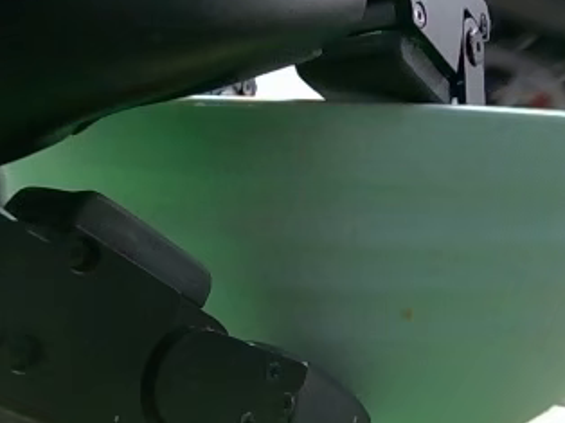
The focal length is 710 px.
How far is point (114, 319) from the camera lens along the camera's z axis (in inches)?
3.45

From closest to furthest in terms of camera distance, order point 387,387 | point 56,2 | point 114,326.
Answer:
point 56,2 → point 114,326 → point 387,387

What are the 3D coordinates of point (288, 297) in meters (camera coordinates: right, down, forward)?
(0.001, 0.014, 0.115)

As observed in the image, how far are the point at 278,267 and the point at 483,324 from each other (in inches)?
1.38

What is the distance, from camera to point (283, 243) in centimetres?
11.2

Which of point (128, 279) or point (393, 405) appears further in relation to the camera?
point (393, 405)

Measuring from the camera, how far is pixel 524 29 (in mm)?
4348

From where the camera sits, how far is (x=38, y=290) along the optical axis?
0.08 metres

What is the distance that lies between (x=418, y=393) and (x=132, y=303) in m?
0.05

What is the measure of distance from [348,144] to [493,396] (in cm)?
5.4

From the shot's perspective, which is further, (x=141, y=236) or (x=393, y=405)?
(x=393, y=405)

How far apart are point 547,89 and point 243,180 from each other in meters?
5.21

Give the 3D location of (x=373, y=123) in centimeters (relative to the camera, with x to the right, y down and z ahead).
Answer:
(1.3, -1.3, 10.1)

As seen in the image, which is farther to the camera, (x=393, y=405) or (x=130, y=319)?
(x=393, y=405)

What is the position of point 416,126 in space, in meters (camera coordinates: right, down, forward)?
(0.019, -0.012, 0.101)

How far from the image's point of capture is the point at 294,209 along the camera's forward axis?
0.358 ft

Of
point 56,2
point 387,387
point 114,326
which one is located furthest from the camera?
point 387,387

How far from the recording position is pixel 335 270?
0.363 ft

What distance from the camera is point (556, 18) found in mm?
3960

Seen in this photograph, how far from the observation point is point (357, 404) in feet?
0.37

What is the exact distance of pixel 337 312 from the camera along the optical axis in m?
0.11

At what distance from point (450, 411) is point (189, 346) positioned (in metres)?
0.05
